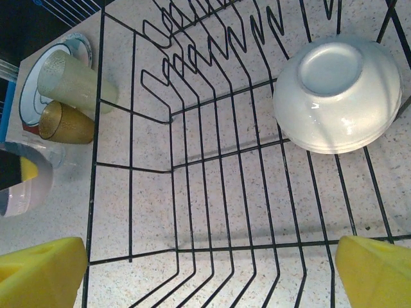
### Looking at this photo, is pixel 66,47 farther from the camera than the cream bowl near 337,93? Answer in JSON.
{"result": true}

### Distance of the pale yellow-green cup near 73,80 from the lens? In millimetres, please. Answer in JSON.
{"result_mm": 399}

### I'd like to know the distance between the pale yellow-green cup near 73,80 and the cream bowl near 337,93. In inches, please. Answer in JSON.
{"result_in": 15.0}

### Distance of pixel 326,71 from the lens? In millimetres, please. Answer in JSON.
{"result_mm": 207}

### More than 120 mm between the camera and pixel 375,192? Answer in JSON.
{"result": true}

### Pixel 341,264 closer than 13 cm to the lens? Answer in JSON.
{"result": true}

